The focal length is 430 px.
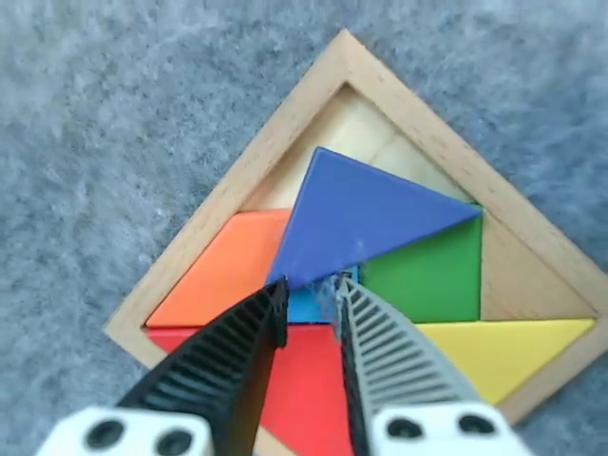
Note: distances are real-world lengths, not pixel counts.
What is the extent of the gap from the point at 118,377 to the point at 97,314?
2.4cm

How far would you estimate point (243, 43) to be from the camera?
0.126m

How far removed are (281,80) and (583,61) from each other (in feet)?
0.280

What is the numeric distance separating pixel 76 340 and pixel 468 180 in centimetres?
14.1

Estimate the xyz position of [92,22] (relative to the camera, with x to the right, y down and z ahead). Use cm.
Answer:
(-6.3, -6.1, 12.8)

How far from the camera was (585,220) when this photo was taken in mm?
129

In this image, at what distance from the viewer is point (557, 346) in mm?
130

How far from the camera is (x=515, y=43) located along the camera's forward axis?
0.394 ft

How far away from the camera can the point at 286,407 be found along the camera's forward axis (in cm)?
14.0

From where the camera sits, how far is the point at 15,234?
145 millimetres

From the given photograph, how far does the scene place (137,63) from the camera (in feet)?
0.425

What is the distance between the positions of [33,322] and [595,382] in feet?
0.630

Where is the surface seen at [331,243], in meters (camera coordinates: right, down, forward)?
(0.007, 0.004, 0.115)

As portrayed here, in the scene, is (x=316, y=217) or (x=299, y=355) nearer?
(x=316, y=217)

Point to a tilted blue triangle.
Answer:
[362, 214]

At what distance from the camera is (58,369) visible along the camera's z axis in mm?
155

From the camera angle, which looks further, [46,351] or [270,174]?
[46,351]

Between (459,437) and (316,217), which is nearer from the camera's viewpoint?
(459,437)
